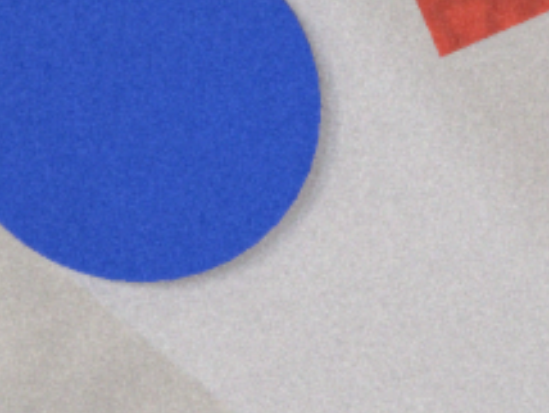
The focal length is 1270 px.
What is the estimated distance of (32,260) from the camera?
108.4 cm

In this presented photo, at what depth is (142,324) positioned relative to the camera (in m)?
0.348

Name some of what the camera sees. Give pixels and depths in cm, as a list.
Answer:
- coaster [132,98]: 32.2 cm

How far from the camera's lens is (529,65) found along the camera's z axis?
1.041 feet

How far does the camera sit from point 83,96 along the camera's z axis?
0.322 meters
